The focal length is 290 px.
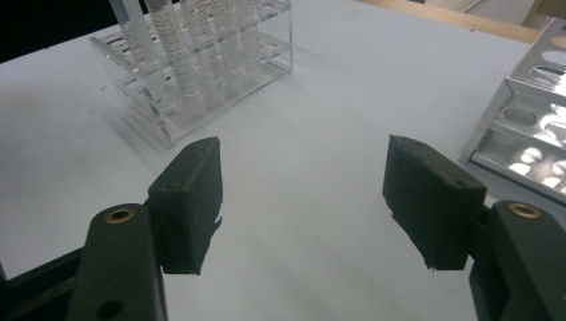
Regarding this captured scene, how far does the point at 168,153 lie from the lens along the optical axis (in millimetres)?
241

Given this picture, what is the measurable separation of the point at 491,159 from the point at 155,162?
252 mm

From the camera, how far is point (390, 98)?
0.28 meters

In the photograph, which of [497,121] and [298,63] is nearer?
[497,121]

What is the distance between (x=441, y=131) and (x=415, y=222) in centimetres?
18.9

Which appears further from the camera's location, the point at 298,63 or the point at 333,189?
the point at 298,63

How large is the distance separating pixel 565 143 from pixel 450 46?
0.21 m

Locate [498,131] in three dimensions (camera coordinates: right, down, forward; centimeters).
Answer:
(13.9, -1.8, 18.5)

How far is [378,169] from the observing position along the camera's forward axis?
0.718 ft

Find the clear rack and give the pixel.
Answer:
[220,74]

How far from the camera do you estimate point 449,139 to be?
0.23 metres

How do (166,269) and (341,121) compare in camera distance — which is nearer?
(166,269)

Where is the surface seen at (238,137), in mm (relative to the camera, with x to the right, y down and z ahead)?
(-38, -20, 249)

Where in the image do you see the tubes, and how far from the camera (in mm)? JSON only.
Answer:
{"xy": [180, 46], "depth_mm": 218}

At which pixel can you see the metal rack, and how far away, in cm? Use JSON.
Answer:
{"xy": [526, 126], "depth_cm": 17.5}

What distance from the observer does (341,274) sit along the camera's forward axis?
0.549 feet

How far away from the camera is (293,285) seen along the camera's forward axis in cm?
16.4

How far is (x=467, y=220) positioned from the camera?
0.07m

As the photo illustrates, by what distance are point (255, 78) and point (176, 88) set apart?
0.09 meters

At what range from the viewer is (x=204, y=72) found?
0.24 meters
